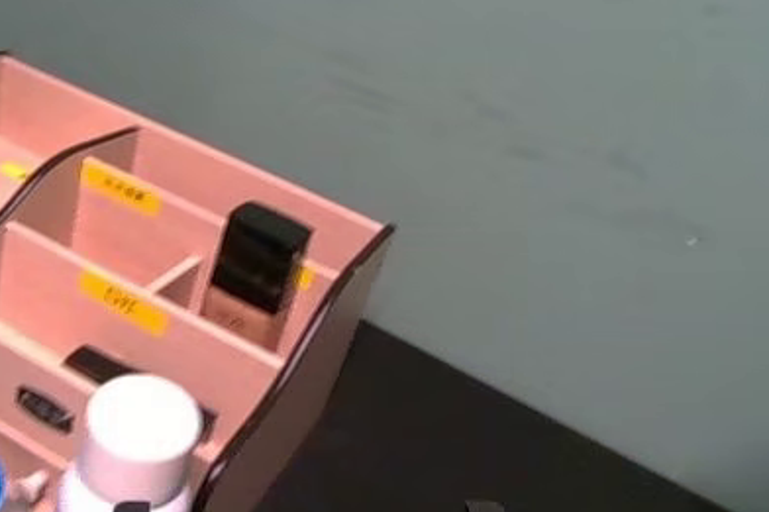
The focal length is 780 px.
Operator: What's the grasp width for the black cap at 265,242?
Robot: roughly 0.04 m
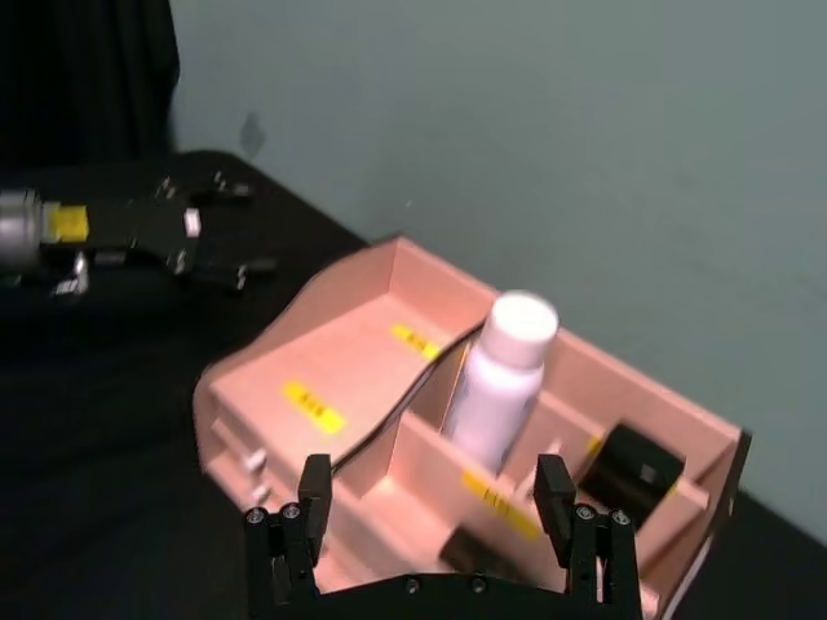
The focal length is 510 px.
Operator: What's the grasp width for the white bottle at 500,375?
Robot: roughly 0.04 m
